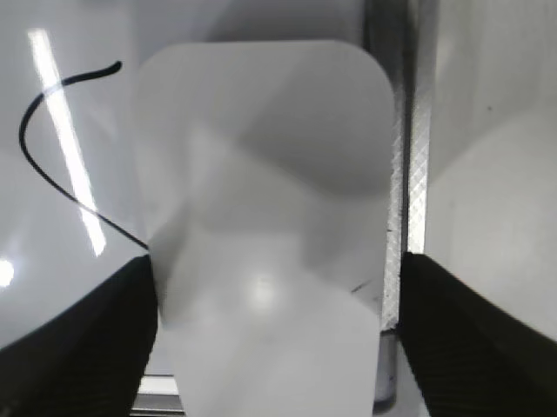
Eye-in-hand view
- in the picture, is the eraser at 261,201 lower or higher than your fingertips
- higher
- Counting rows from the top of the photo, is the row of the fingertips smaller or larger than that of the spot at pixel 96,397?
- smaller
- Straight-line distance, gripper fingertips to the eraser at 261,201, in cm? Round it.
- approx 3 centimeters
